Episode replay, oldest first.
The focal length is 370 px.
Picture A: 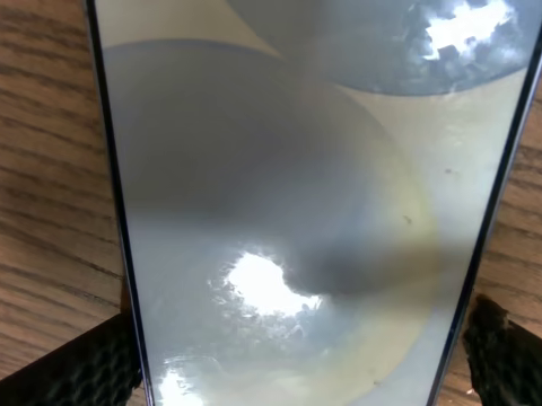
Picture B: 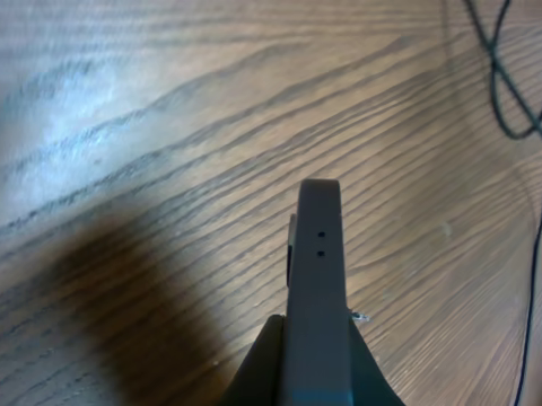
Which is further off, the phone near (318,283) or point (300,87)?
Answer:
Point (300,87)
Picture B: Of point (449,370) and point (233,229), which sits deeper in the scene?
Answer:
Point (449,370)
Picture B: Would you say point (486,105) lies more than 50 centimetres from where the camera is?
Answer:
No
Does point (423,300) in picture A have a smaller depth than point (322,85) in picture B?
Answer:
Yes
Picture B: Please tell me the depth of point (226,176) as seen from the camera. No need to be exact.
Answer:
Approximately 15 centimetres
